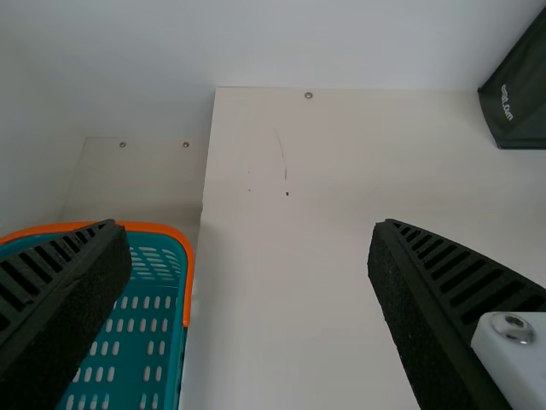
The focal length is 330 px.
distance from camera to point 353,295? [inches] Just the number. 17.1
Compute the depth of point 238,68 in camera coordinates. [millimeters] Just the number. 577
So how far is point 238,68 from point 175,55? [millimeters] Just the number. 107
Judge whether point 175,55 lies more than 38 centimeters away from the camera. Yes.
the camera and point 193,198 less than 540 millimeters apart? No.
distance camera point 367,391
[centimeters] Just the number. 38.4
